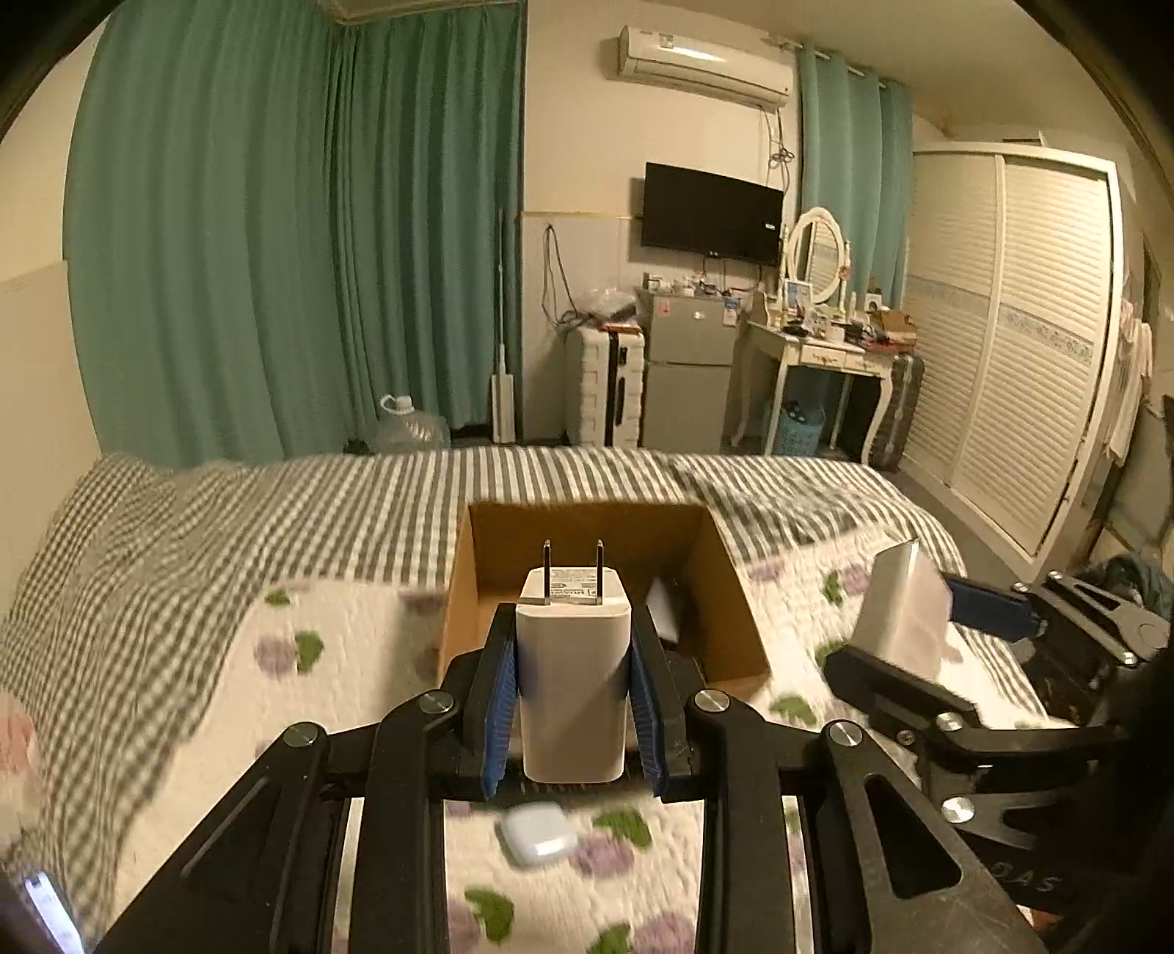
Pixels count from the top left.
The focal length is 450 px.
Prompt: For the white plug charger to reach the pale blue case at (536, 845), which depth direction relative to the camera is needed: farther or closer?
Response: Farther.

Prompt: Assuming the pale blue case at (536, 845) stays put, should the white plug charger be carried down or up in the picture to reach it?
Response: Down.

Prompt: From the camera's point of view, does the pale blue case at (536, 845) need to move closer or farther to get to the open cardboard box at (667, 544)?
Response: Farther.

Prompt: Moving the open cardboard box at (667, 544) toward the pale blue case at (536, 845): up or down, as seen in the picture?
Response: Down.

